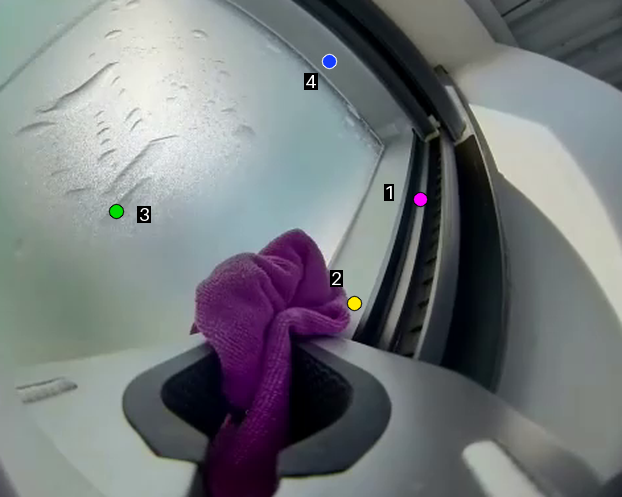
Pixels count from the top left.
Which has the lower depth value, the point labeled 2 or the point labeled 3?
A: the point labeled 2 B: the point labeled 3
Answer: B
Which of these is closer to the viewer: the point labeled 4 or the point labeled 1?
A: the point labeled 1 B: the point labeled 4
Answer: A
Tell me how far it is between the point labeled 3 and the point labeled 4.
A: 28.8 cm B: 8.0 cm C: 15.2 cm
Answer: A
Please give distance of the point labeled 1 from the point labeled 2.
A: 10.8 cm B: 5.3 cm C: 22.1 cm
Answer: A
